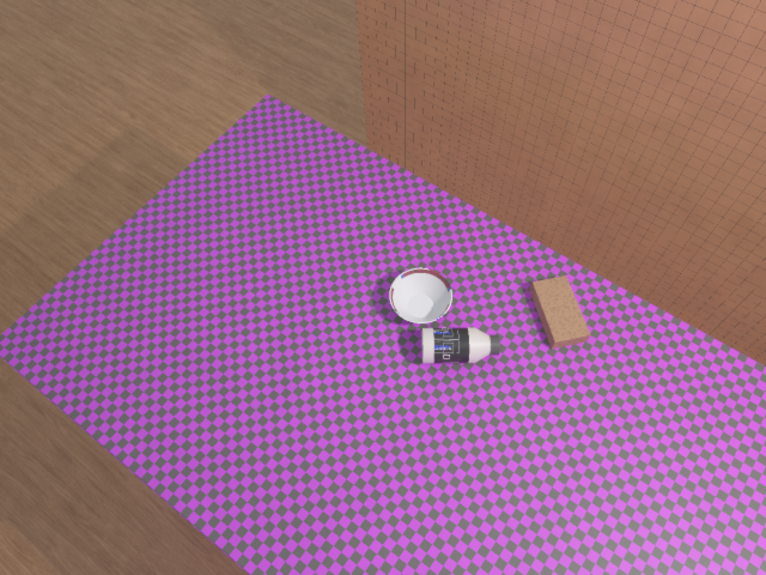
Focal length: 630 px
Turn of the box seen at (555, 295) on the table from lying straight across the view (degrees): 78
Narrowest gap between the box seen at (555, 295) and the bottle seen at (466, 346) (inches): 3.1
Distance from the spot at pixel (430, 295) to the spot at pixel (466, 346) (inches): 4.9
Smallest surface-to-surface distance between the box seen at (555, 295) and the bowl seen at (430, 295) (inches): 5.0
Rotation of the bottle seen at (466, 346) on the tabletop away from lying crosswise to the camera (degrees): 0
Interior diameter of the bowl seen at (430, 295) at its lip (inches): 3.6
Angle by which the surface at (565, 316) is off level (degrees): 0
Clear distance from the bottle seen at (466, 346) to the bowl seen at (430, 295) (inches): 0.3
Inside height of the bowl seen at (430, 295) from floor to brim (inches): 1.4
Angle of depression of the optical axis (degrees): 61
